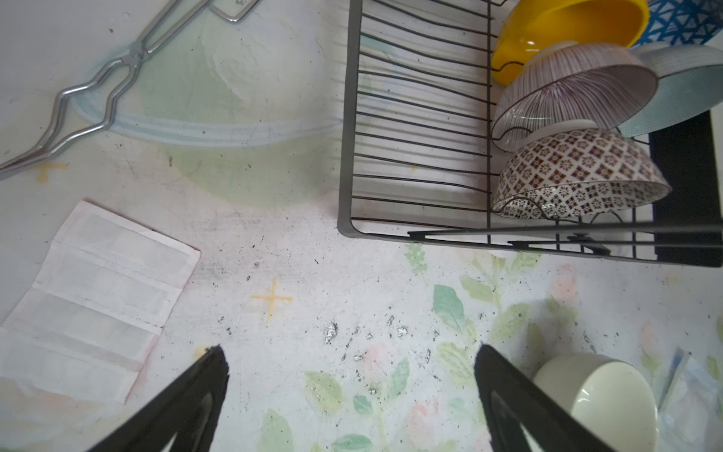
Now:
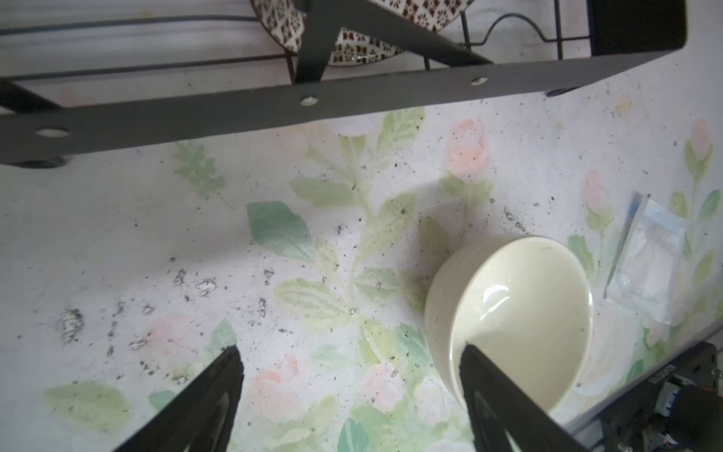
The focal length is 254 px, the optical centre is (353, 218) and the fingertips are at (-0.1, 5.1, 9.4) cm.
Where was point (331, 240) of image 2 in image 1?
[475, 322]
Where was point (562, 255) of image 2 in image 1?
[640, 382]
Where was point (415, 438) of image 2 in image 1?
out of view
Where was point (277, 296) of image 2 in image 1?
[437, 351]
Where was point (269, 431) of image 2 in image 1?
[411, 451]
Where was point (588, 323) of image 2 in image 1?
[655, 440]
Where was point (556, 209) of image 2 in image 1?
[619, 343]
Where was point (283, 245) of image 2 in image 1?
[448, 316]
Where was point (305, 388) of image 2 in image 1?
[439, 427]
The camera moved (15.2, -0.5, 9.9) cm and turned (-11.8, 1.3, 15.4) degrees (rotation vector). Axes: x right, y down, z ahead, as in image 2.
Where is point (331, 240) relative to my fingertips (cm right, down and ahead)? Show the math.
In image 1: (475, 322)
Lens distortion: small
Corrected for the turn = (475, 322) rotated by (11.8, -1.3, -15.4) degrees = (478, 232)
Disparity in x = 478 - 331 = 147 px
Pixels from centre = 478 - 353 = 125 px
Depth = (focal length × move right - pixels from centre × move ahead) / disparity = (254 × 15.2 - 125 × 9.9) / 147 = (3860.8 - 1237.5) / 147 = 2623.3 / 147 = 17.8 cm
Right of the camera = (x - centre x) × depth / focal length = (331 - 353) × 17.8 / 254 = -1.5 cm
Down from the camera = (y - centre y) × depth / focal length = (240 - 218) × 17.8 / 254 = 1.5 cm
From the fingertips = (right, down, depth) - fingertips = (-1.5, 1.5, 17.8) - (-0.1, 5.1, 9.4) = (-1.4, -3.6, 8.4) cm
If I closed now, would that point be between the fingertips? no
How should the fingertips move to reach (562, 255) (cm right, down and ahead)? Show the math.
In image 1: (640, 382)
Lens distortion: small
Corrected for the turn = (640, 382) rotated by (11.8, -1.3, -15.4) degrees = (631, 243)
Disparity in x = 631 - 562 = 69 px
Pixels from centre = 631 - 353 = 278 px
Depth = (focal length × move right - pixels from centre × move ahead) / disparity = (254 × 15.2 - 278 × 9.9) / 69 = (3860.8 - 2752.2) / 69 = 1108.6 / 69 = 16.1 cm
Right of the camera ≈ 13.3 cm
Down from the camera ≈ 2.2 cm
From the fingertips = (right, down, depth) - fingertips = (13.3, 2.2, 16.1) - (-0.1, 5.1, 9.4) = (13.4, -2.9, 6.7) cm
If I closed now, would that point be between the fingertips? no
